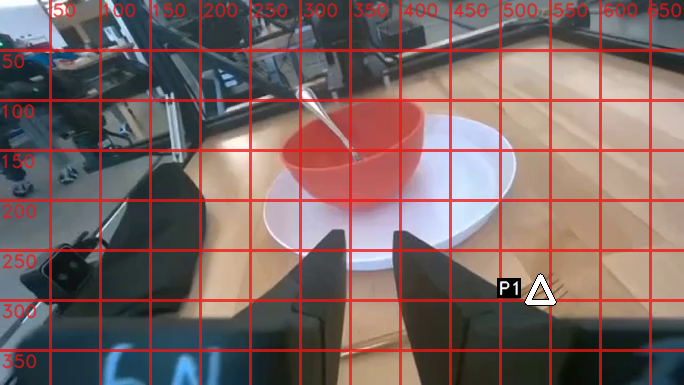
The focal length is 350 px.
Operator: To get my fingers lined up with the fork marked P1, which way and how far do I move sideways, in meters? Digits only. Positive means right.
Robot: 0.126
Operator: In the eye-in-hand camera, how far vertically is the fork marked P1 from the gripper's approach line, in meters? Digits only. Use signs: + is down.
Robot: 0.090
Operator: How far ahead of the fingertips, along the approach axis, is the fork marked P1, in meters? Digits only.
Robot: 0.104
